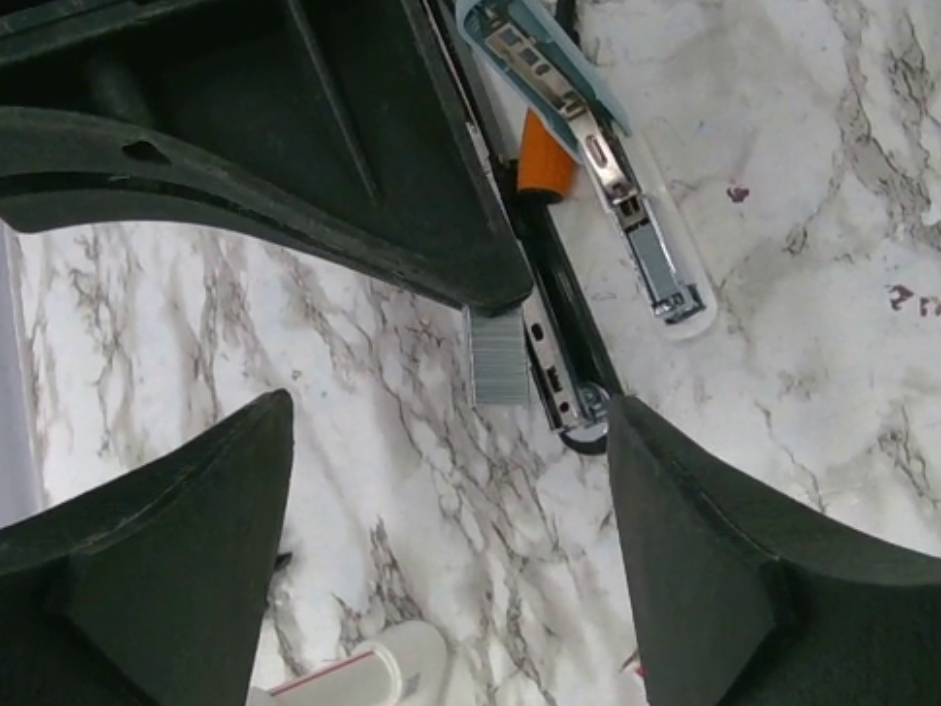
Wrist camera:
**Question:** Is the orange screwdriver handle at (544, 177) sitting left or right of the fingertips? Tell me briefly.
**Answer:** That's right.

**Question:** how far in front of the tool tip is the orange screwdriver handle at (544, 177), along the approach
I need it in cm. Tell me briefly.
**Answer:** That'd be 20.1 centimeters.

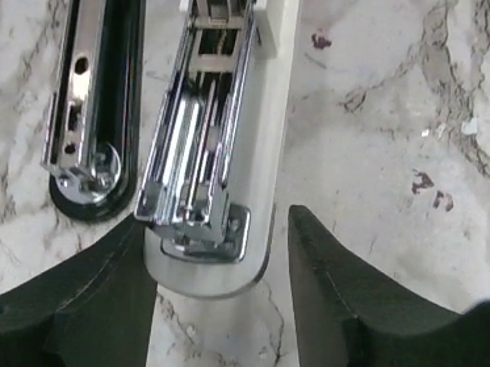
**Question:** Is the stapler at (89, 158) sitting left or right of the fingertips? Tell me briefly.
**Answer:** That's left.

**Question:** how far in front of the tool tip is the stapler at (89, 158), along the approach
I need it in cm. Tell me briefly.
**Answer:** That'd be 4.8 centimeters.

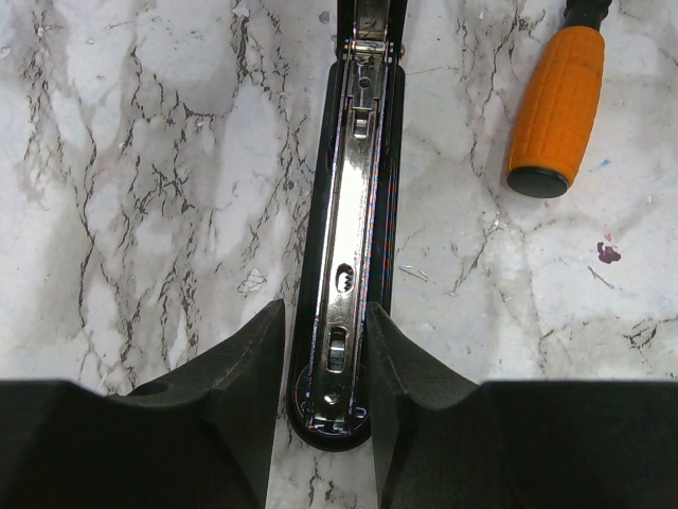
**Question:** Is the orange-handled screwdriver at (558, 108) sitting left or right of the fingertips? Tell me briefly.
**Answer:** That's right.

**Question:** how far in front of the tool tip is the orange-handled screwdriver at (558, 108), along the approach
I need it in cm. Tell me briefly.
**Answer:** That'd be 5.4 centimeters.

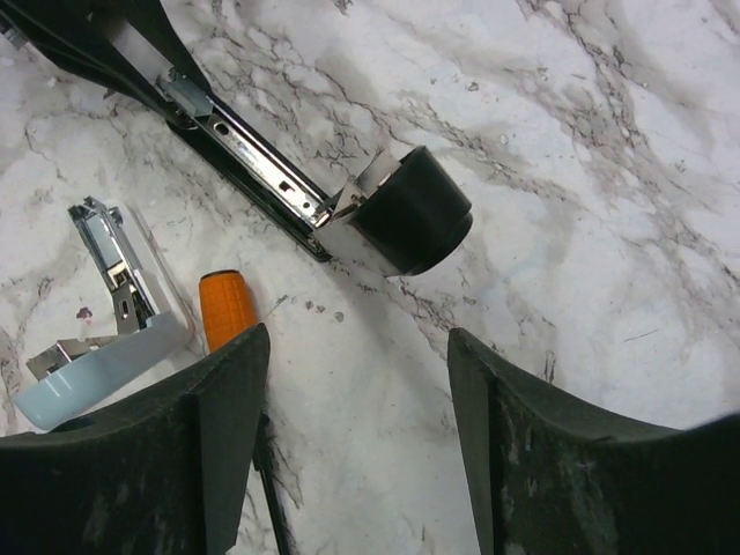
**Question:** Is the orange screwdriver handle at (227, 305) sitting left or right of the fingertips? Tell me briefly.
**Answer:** That's left.

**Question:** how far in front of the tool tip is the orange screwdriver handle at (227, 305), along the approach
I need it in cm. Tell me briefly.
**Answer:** That'd be 6.3 centimeters.

